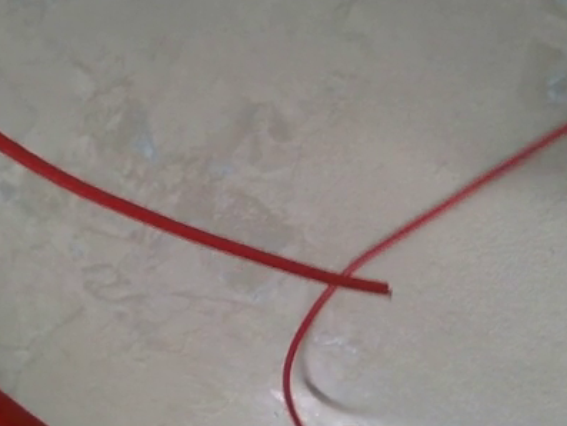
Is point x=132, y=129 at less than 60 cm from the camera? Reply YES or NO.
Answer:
YES
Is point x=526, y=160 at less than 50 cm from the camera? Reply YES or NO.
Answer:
YES
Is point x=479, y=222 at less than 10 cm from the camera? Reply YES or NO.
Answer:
NO
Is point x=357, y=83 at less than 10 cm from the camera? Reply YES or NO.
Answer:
NO
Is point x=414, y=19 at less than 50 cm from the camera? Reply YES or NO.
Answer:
YES
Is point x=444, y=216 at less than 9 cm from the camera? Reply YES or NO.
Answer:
NO
